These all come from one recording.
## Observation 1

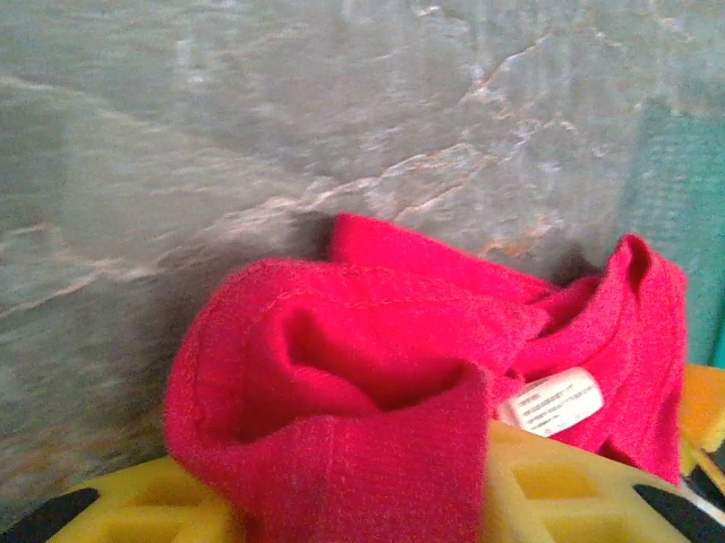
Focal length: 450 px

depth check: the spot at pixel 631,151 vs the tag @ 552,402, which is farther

The spot at pixel 631,151.

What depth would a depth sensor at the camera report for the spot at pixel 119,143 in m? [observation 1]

Around 0.067 meters.

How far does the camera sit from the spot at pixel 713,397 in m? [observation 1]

Around 0.171 meters.

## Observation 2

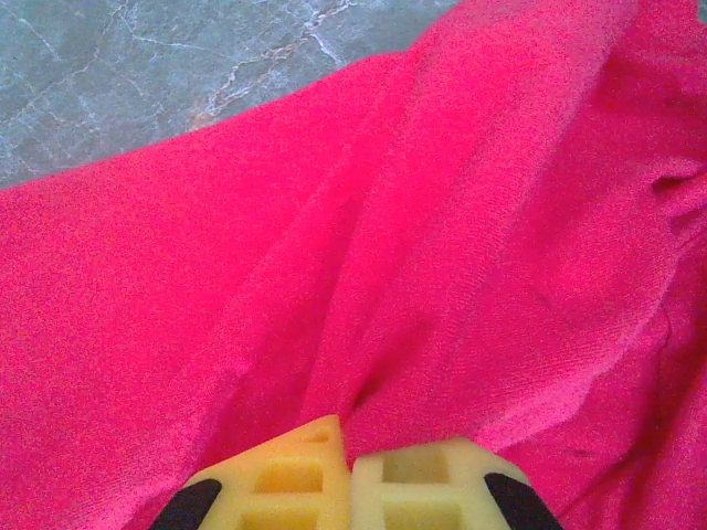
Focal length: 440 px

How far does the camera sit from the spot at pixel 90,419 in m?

Around 0.134 meters.

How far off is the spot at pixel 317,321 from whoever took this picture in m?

Around 0.141 meters.

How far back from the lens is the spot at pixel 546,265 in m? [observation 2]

Around 0.136 meters.

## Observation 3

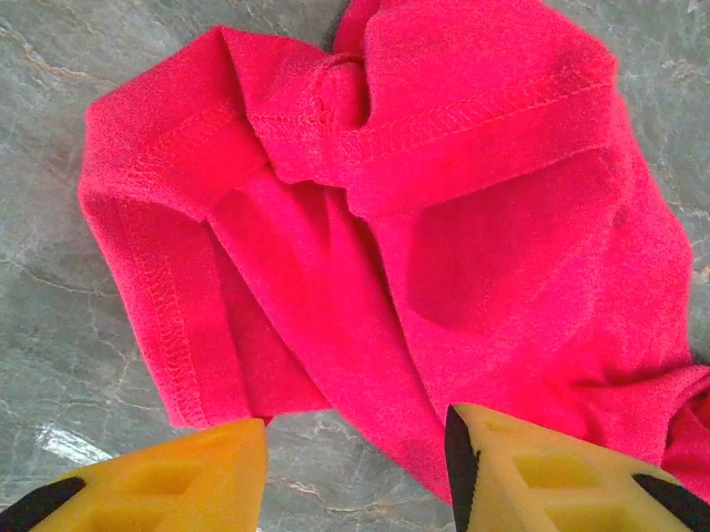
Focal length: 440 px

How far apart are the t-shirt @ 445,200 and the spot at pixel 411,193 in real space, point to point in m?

Around 0.008 meters.

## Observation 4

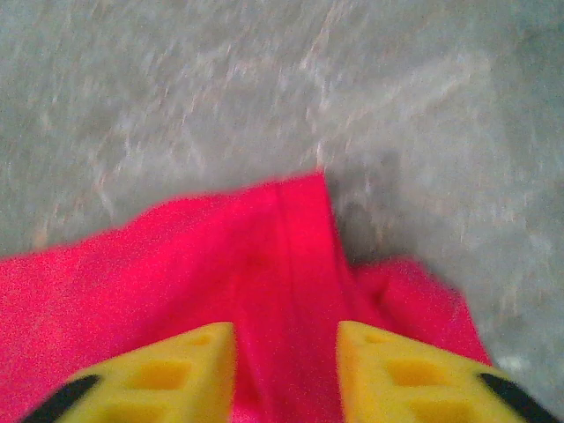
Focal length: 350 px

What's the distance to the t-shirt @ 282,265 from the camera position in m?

Around 0.173 meters.

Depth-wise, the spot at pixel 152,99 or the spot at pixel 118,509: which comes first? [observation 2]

The spot at pixel 118,509.

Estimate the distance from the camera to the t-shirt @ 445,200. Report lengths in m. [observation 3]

Around 0.102 meters.

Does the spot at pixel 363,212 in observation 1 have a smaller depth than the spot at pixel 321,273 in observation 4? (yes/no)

Yes.

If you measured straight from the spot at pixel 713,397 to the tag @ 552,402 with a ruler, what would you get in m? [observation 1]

Around 0.095 meters.

